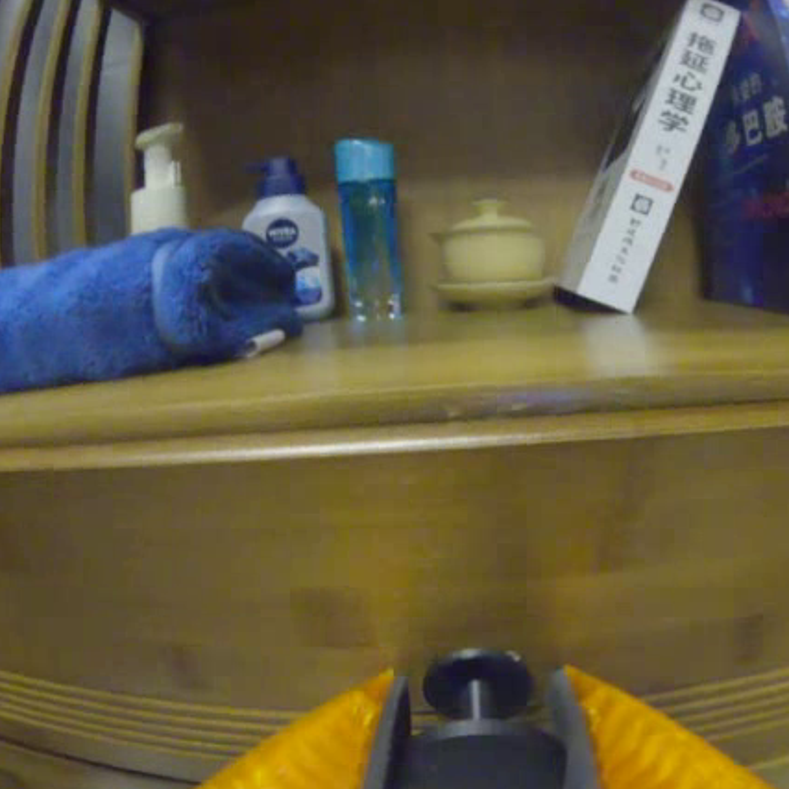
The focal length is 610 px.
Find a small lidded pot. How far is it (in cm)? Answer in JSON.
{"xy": [490, 250], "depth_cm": 34.9}
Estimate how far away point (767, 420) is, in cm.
14.2
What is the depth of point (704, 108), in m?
0.270
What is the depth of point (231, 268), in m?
0.219
